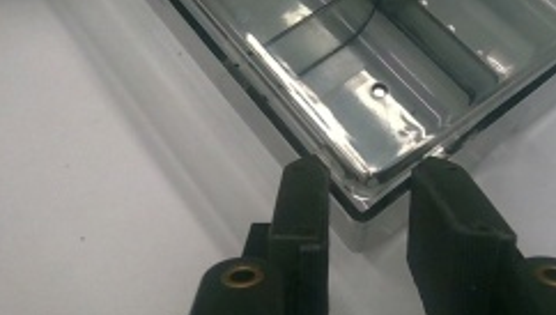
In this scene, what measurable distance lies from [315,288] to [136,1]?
15.4 cm

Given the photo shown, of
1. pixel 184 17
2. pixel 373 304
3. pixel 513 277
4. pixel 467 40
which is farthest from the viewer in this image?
pixel 467 40

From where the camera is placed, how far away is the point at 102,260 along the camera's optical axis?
150 mm

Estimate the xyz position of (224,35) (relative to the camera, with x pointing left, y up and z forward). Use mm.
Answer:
(11, 26, 107)

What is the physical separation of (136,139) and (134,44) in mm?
38

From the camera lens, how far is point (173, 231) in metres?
0.15

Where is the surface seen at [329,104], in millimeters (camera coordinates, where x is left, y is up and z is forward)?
(-17, 17, 163)

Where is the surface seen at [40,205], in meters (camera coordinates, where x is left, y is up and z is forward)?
(0.073, -0.015, 0.159)

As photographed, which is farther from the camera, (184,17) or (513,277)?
(184,17)

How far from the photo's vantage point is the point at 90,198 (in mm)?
159

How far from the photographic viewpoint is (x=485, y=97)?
95mm

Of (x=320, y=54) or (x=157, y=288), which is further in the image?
(x=320, y=54)

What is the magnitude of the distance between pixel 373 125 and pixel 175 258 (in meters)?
0.07

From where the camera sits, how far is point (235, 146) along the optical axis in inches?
6.39

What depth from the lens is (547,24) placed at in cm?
17.0

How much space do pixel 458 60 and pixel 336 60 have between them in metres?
0.04

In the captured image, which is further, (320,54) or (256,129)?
(320,54)

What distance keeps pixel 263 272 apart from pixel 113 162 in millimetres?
109

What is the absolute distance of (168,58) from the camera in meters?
0.18

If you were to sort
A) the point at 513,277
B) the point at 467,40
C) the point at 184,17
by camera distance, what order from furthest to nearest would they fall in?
the point at 467,40 → the point at 184,17 → the point at 513,277

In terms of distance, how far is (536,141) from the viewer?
6.06 inches

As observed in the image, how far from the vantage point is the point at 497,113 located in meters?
0.09

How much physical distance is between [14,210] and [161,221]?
0.151 ft
